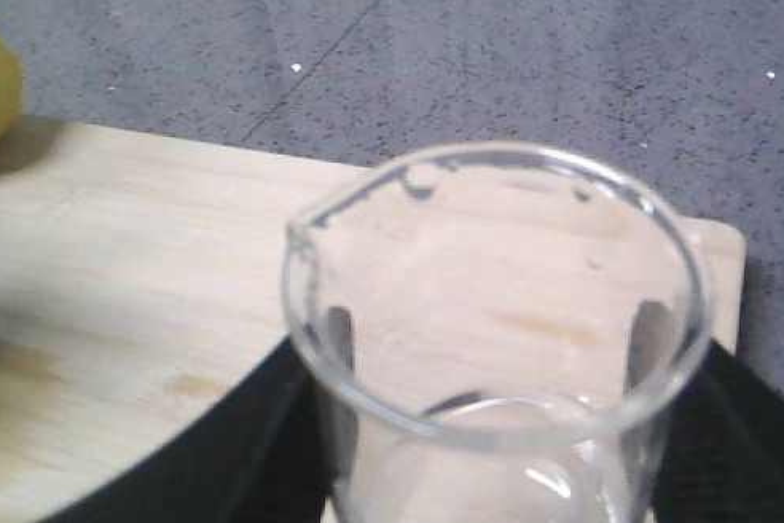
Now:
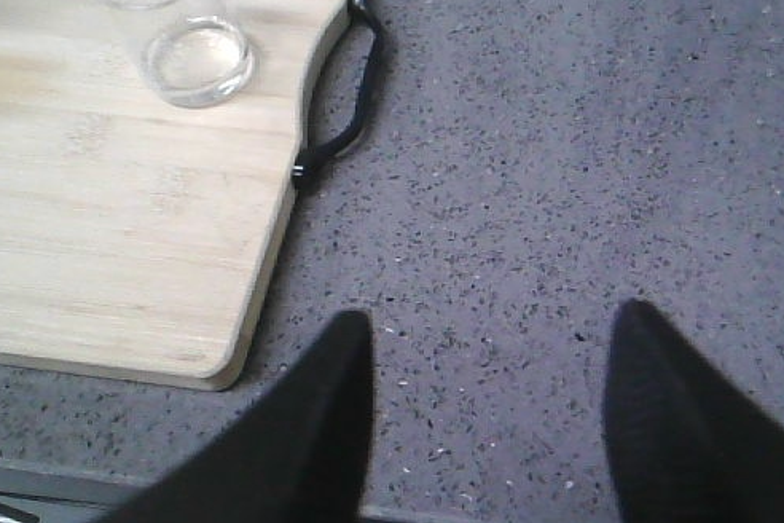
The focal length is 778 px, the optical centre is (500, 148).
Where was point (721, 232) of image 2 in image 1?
out of view
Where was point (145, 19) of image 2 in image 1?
out of view
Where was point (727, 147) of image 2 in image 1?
out of view
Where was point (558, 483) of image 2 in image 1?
out of view
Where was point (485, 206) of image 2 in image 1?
out of view
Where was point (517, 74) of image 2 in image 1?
out of view
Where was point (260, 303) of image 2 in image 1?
out of view
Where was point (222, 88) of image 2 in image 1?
out of view
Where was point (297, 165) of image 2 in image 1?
out of view
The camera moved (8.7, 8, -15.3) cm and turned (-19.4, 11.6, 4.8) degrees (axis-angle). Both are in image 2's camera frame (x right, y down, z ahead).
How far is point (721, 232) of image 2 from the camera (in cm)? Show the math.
In image 1: out of view, so can't triangulate
Depth ~ 31.3 cm
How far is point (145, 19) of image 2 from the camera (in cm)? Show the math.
In image 1: out of view, so can't triangulate
Depth ~ 28.0 cm
